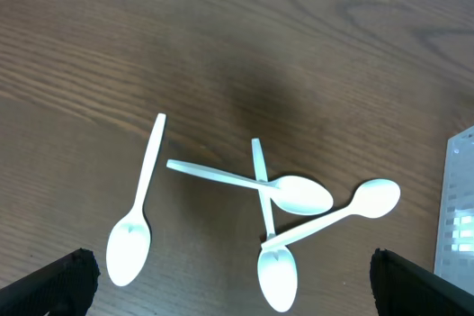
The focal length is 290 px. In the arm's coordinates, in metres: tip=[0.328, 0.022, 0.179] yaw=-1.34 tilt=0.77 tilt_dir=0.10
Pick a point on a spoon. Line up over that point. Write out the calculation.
Spoon: pixel (129, 238)
Going straight down, the gripper lands at: (202, 259)
Gap right in the image ~ -0.067 m
Gap up in the image ~ 0.018 m
Image right, in the arm's axes = (cos(yaw), sin(yaw)) = (cos(-1.34), sin(-1.34)) = (0.229, -0.973)
Image up, in the arm's axes = (-sin(yaw), cos(yaw)) = (0.973, 0.229)
Move = gap right * image right + gap up * image up = -0.067 * (0.229, -0.973) + 0.018 * (0.973, 0.229) = (0.002, 0.069) m
New position = tip + move = (0.328, 0.022) + (0.002, 0.069) = (0.330, 0.091) m
Length of the move = sqrt(0.002**2 + 0.069**2) = 0.069 m
Lined up already (within 0.02 m)? 0.069 >= 0.02, so no
